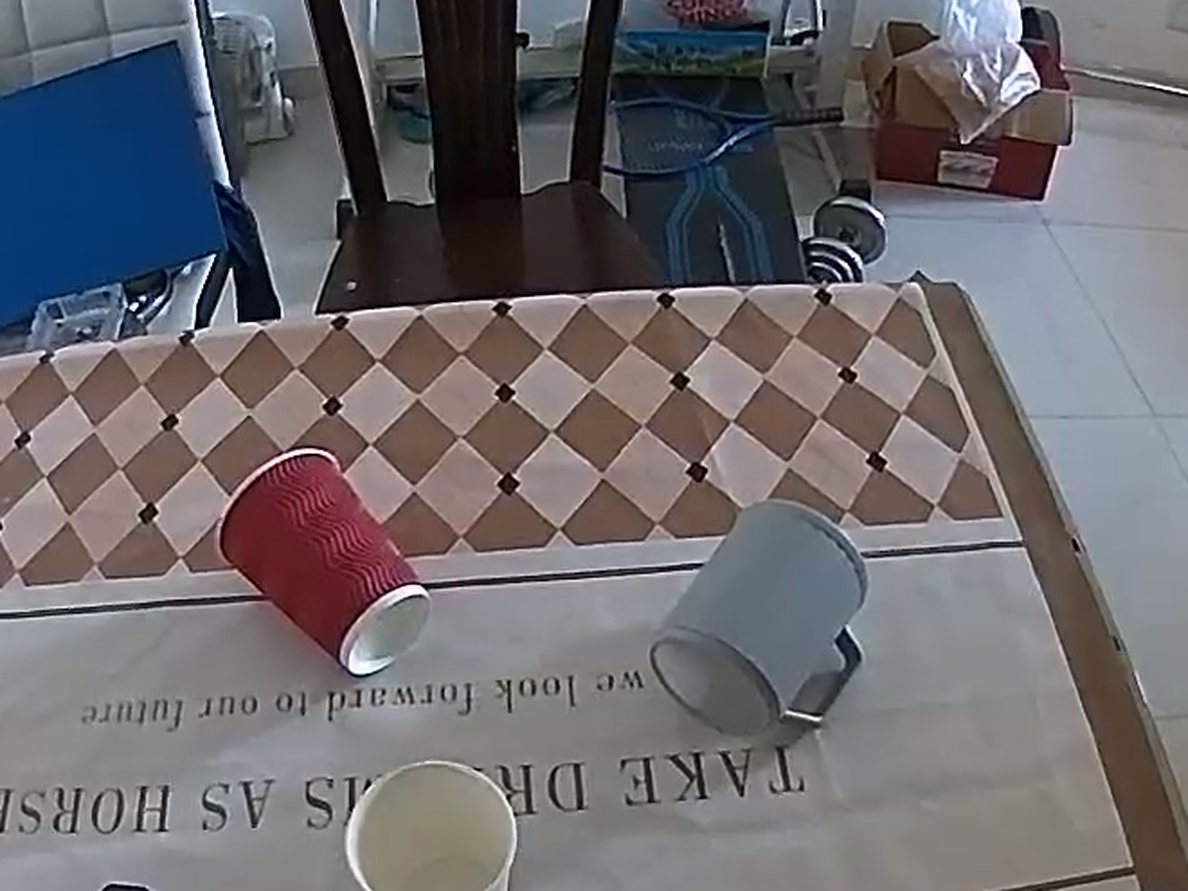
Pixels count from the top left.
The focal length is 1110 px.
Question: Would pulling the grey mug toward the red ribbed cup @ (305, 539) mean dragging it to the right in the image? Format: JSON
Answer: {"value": "no"}

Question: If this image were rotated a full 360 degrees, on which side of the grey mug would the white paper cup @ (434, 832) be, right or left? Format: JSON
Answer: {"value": "left"}

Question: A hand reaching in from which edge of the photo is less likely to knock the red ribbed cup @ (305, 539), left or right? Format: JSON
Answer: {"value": "right"}

